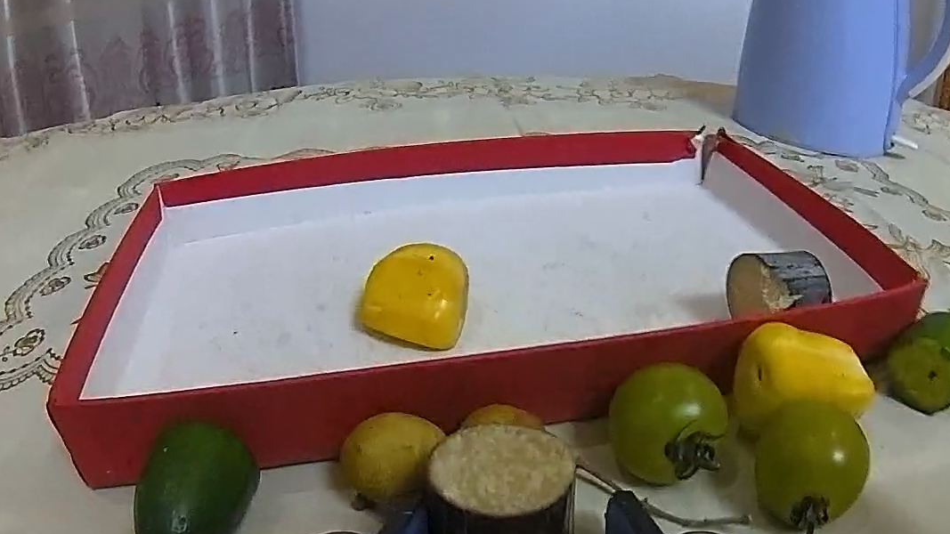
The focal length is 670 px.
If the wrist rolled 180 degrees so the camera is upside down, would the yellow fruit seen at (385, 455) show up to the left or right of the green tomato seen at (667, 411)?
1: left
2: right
2
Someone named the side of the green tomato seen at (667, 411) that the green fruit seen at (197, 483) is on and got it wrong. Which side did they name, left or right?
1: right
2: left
1
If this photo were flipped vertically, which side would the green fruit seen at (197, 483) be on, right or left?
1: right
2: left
2
